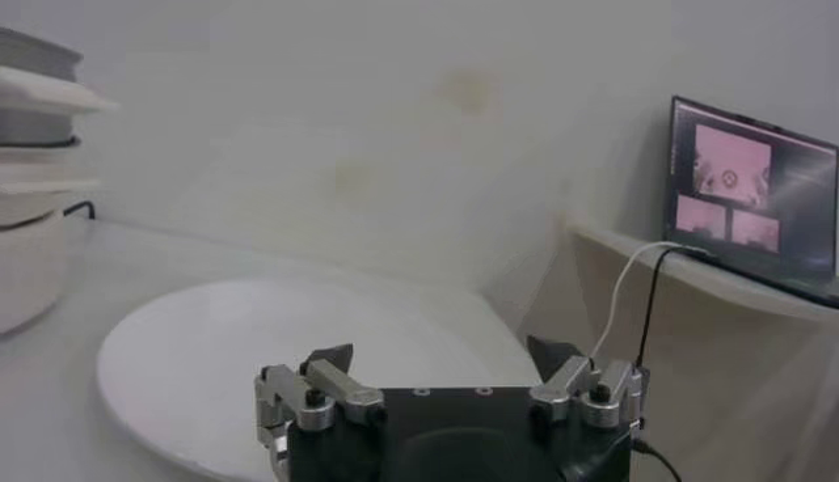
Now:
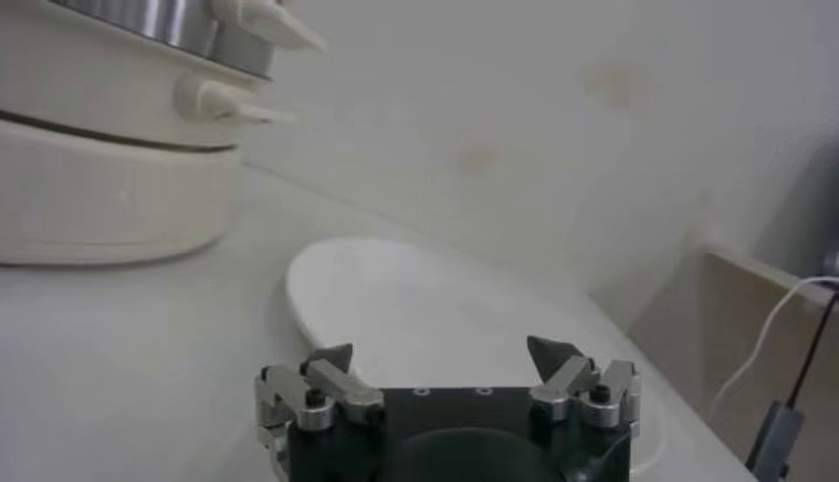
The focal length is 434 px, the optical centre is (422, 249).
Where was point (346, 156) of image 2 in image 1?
[216, 197]
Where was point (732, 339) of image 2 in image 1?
[608, 309]
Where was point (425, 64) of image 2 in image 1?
[277, 97]
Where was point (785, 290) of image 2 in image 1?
[628, 259]
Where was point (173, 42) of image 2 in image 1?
out of view
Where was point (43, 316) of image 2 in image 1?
out of view
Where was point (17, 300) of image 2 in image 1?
out of view
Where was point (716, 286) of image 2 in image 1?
[588, 262]
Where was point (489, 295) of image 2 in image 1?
[359, 313]
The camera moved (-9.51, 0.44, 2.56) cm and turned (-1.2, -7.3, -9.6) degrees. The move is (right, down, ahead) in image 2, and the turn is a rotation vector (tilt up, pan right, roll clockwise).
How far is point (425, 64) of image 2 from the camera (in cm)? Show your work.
Match in image 1: (277, 97)
Lens distortion: small
With the camera's turn undone = (277, 97) rotated by (1.2, 7.3, 9.6) degrees = (362, 74)
Disparity in x = 362 - 425 = -63 px
Pixels from centre = 362 - 422 = -60 px
Depth = (focal length × move right - pixels from centre × move ahead) / disparity = (434 × (-9.51) - (-60) × 2.56) / (-63) = (-4127.34 - (-153.6)) / (-63) = -3973.74 / (-63) = 63.1 cm
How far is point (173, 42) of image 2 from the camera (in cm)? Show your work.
Match in image 1: out of view, so can't triangulate
Depth by eye ≈ 24.8 cm
